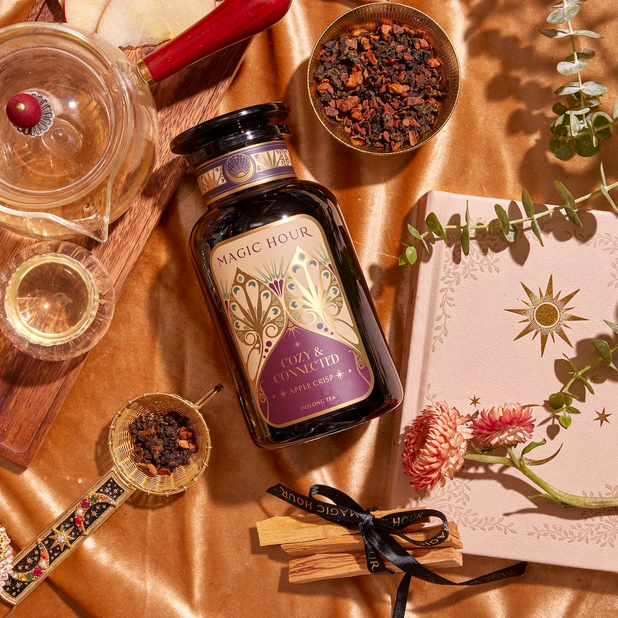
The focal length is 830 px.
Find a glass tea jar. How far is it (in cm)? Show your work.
Position in the image: (284, 285)
Opposite edges: (225, 115), (333, 431)
Size in pixels = sqrt((333 - 225)^2 + (431 - 115)^2) = 334 px
True size ≈ 15.8 cm
Depth = focal length * true size / size in pixels = 830 * 15.8 / 334 = 39.3 cm
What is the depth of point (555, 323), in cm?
43.5
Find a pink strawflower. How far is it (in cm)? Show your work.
Position in the image: (435, 445)
Opposite edges: (417, 488), (452, 408)
Size in pixels = sqrt((452 - 417)^2 + (488 - 408)^2) = 87 px
True size ≈ 4.2 cm
Depth = focal length * true size / size in pixels = 830 * 4.2 / 87 = 40.1 cm
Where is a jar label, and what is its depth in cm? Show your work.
Position in the image: (291, 321)
Opposite edges: (260, 228), (323, 413)
Size in pixels = sqrt((323 - 260)^2 + (413 - 228)^2) = 195 px
True size ≈ 9.2 cm
Depth = focal length * true size / size in pixels = 830 * 9.2 / 195 = 39.2 cm
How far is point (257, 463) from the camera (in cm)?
45.4
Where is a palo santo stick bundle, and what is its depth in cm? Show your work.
Position in the image: (347, 547)
Opposite edges: (260, 543), (460, 549)
Size in pixels = sqrt((460 - 260)^2 + (549 - 543)^2) = 200 px
True size ≈ 10.3 cm
Depth = focal length * true size / size in pixels = 830 * 10.3 / 200 = 42.7 cm
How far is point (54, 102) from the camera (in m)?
0.369
